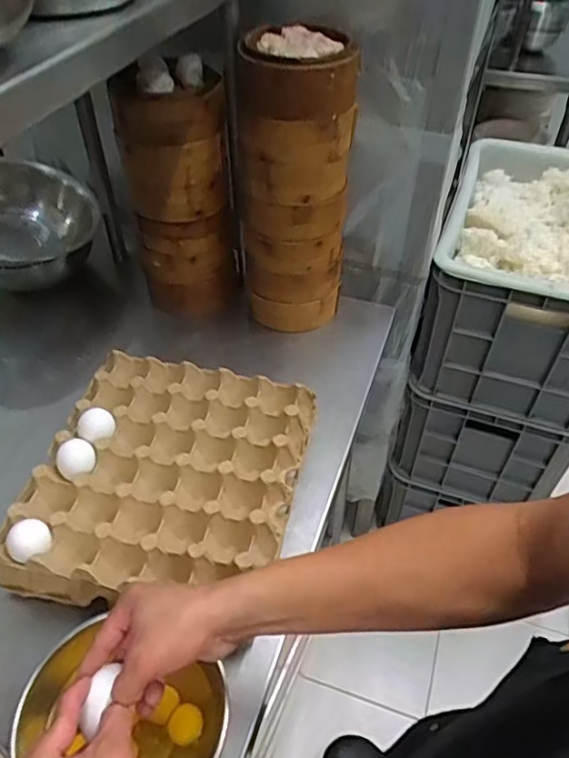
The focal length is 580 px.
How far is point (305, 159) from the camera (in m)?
0.731
